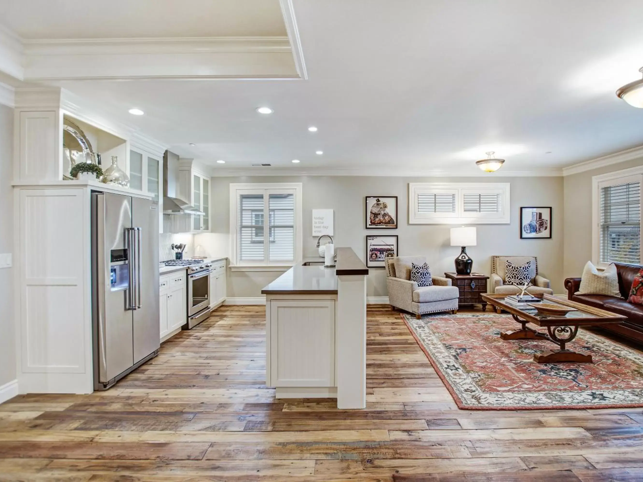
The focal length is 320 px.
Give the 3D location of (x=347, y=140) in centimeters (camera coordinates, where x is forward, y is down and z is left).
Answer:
(414, -132, -35)

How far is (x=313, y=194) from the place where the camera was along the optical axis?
6075mm

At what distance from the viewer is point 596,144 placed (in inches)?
165

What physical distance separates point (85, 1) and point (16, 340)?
8.73 ft

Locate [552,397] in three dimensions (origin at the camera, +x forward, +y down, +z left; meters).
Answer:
(2.50, 1.28, -1.90)

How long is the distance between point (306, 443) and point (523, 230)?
579 centimetres

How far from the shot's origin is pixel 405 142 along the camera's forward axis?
419cm

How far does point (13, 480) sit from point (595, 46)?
14.3 feet

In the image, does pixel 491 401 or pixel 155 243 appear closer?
pixel 491 401

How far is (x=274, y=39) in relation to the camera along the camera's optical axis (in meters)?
2.32

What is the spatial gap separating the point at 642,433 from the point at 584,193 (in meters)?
4.74

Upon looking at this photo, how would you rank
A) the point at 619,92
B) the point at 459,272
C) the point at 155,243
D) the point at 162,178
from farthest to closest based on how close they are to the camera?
the point at 459,272, the point at 162,178, the point at 155,243, the point at 619,92

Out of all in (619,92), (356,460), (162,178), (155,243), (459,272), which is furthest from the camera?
(459,272)

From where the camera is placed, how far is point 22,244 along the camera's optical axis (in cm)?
275

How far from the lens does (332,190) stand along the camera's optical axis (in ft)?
19.9

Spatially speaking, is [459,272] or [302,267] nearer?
[302,267]

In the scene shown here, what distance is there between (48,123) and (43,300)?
149 centimetres

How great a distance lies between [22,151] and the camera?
108 inches

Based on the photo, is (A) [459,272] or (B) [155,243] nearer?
(B) [155,243]

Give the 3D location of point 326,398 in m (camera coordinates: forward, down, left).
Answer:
(2.61, 1.30, -0.04)

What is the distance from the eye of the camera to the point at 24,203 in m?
2.75

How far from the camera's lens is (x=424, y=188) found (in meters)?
6.04

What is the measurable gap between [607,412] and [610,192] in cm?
422
